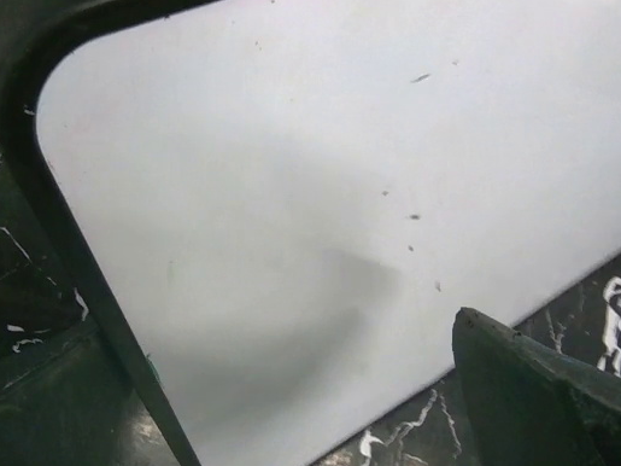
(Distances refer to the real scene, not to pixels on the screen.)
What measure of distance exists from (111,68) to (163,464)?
0.206m

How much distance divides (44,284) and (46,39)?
6.84 inches

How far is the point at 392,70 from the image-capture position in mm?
121

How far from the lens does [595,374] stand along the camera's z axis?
0.094 meters

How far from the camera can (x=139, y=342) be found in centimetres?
12.6

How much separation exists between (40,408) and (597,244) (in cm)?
28.9

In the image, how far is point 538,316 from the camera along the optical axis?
12.66 inches

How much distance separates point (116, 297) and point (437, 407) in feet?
0.747

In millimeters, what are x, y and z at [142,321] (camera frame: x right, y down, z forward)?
(-40, 21, 123)

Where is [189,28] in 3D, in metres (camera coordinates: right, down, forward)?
(-0.020, -0.034, 0.089)

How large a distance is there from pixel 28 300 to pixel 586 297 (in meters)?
0.324

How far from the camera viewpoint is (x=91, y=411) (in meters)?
0.111

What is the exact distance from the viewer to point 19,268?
22.2cm

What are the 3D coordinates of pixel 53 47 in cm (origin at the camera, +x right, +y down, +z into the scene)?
(-3.9, -2.8, 7.9)

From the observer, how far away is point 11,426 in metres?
0.081

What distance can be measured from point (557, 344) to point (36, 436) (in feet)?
1.035

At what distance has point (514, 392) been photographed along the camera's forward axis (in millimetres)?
106

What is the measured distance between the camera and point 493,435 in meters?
0.117
